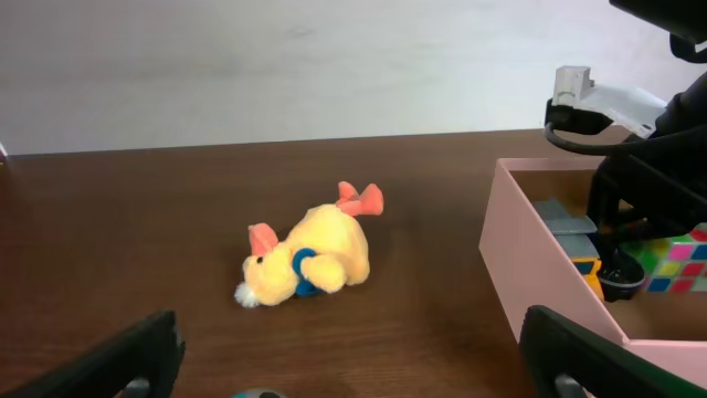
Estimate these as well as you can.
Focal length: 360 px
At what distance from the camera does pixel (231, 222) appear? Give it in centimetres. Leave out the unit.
42.5
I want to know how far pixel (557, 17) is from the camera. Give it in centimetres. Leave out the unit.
53.7
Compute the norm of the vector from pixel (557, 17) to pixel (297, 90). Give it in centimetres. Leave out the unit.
41.2
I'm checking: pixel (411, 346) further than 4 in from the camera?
Yep.
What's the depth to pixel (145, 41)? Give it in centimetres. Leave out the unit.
52.7
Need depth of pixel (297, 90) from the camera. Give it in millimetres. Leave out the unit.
575
